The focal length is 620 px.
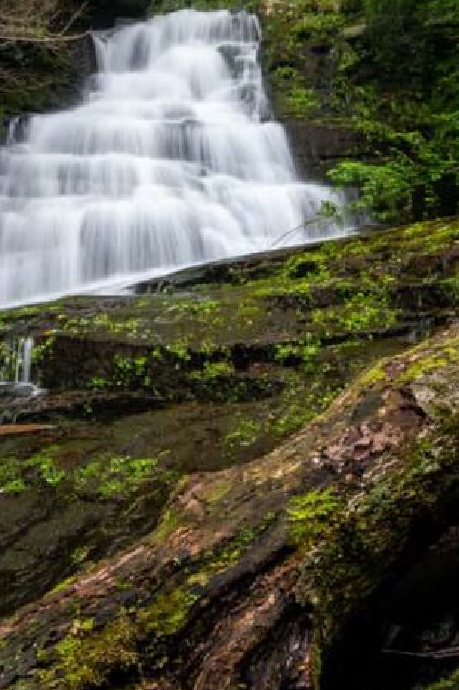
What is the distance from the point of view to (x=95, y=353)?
16.2ft

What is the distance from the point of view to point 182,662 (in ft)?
5.52

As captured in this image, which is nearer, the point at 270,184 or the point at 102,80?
the point at 270,184

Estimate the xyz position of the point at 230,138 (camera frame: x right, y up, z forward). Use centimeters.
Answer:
(2, 381, 1101)

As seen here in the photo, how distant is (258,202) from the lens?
9.64 metres

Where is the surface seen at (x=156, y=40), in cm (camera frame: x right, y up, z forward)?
(-181, 758, 1448)

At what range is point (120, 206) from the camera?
30.2ft

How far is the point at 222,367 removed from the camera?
4.66 m

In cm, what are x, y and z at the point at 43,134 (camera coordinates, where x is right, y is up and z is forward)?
(-349, 397, 1106)

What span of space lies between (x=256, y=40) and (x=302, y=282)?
1026 centimetres

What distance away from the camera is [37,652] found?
170 cm

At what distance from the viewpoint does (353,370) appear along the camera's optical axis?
4409 mm

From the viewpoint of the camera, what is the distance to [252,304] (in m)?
5.48

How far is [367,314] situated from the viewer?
5.06 meters

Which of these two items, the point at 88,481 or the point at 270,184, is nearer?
the point at 88,481

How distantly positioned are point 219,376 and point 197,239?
15.4ft

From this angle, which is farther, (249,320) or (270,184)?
(270,184)

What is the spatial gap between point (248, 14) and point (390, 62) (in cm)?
584

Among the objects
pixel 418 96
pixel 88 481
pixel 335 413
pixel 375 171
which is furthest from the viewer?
pixel 418 96

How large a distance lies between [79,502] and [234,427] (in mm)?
1053

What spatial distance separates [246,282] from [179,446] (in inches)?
109

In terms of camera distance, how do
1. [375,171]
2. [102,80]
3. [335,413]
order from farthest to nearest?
[102,80]
[375,171]
[335,413]

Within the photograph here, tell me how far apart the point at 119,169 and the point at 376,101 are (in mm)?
4561
